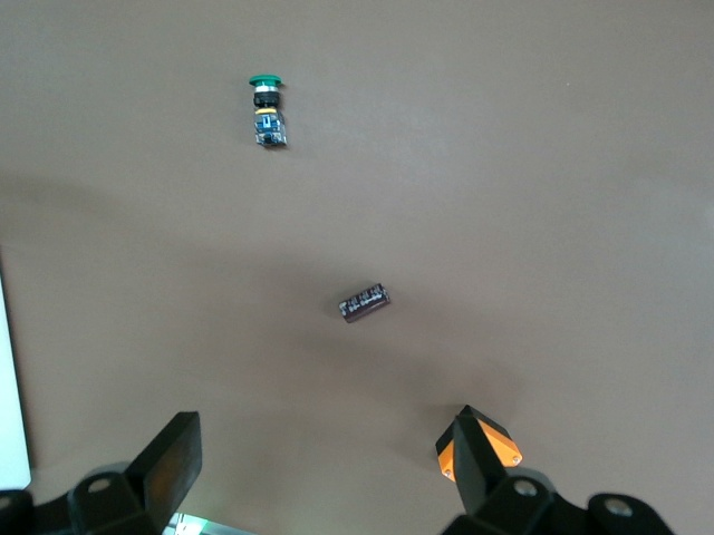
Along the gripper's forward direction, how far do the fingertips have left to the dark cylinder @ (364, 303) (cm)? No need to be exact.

39 cm from the fingertips.

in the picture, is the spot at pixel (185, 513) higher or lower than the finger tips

The spot at pixel (185, 513) is lower in the picture.

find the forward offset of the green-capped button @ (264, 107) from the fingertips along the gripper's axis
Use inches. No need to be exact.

The green-capped button @ (264, 107): 15 in.

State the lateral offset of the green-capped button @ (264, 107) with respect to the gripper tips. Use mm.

98 mm to the left to line up with the green-capped button @ (264, 107).

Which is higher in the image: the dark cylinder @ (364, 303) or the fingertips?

The dark cylinder @ (364, 303) is higher in the image.

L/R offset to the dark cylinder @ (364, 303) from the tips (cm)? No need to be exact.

From here, 2 cm to the right.

